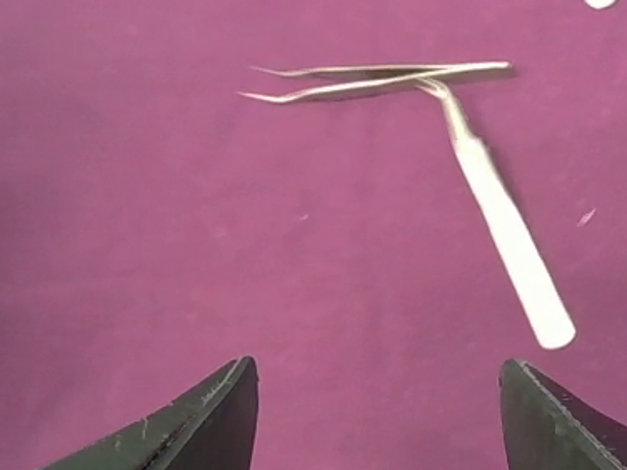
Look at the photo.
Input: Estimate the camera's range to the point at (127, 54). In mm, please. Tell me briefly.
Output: I'd say 377 mm.
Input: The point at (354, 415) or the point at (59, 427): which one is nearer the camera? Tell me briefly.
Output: Going with the point at (354, 415).
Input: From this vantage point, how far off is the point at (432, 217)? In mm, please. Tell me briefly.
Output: Somewhere near 253 mm.
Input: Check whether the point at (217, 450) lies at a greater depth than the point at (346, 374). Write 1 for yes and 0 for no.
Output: 0
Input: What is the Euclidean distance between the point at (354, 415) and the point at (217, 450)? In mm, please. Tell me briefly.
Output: Around 142 mm.
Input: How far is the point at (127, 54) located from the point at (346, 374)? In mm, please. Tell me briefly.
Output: Close to 226 mm.
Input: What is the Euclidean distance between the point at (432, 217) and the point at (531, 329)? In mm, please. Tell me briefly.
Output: I'd say 59 mm.
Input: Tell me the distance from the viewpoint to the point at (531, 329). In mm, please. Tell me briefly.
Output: The camera is 220 mm from the point at (531, 329).
